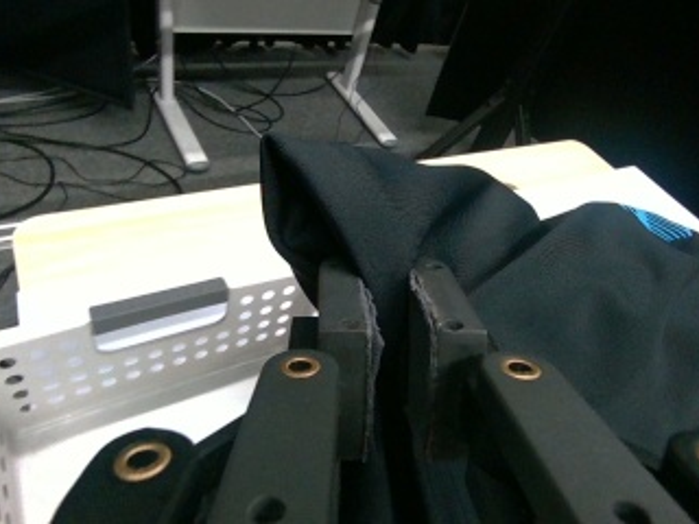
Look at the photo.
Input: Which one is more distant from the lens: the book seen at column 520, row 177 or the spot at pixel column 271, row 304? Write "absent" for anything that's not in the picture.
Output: absent
